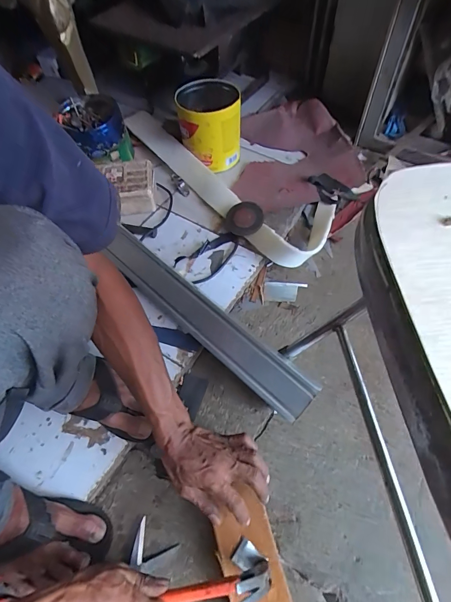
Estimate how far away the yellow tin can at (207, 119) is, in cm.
83.7
